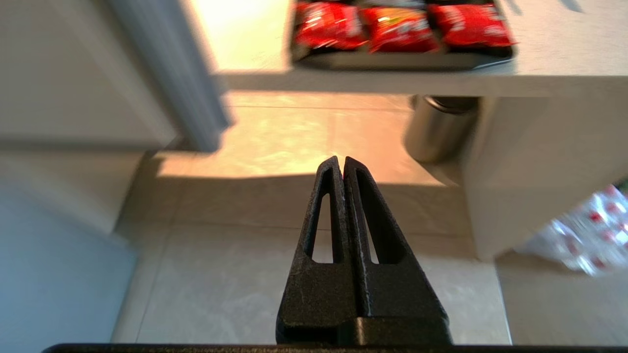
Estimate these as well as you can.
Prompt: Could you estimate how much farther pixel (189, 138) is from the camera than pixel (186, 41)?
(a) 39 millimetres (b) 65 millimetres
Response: (b) 65 millimetres

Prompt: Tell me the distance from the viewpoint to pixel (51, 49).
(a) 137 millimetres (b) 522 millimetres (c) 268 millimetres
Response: (c) 268 millimetres

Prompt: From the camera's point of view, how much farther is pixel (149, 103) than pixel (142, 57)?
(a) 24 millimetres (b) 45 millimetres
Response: (b) 45 millimetres

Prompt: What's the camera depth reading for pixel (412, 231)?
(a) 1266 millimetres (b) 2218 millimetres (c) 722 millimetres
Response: (a) 1266 millimetres

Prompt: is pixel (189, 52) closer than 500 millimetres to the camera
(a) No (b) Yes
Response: (b) Yes

